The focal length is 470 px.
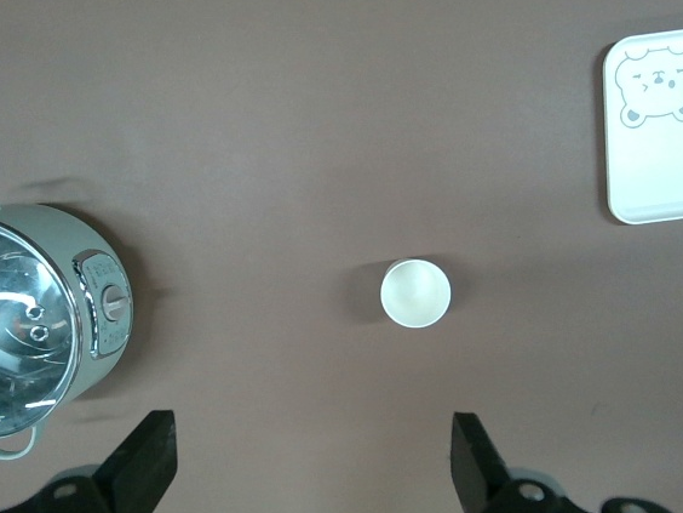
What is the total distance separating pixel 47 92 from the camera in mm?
578

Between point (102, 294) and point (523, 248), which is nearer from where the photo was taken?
point (102, 294)

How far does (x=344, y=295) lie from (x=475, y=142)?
0.251 meters

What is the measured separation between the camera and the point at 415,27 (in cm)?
56.0

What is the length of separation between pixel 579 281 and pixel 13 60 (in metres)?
0.759

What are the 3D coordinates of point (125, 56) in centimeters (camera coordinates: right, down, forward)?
(-26.4, -24.4, 57.0)

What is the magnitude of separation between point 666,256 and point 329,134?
45.5cm

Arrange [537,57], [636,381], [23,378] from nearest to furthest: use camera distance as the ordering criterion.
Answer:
[23,378]
[537,57]
[636,381]

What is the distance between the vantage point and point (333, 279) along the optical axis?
604mm

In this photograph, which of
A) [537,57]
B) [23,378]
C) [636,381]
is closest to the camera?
[23,378]

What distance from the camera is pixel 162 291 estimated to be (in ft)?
2.004

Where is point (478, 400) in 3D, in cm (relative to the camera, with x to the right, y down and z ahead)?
(18.4, 19.3, 62.4)

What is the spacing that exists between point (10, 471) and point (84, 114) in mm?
504

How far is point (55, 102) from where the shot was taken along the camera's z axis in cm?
57.9

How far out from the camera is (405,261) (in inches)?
23.47

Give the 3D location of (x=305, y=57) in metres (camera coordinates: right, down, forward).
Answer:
(-0.043, -0.240, 0.567)

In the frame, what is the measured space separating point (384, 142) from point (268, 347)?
0.302 meters

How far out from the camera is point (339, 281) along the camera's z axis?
0.605 metres

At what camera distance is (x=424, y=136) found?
22.74 inches

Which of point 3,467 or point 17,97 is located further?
point 3,467

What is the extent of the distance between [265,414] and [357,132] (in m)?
0.388

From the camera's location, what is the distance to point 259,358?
2.037 ft

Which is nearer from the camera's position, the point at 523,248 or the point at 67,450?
the point at 523,248
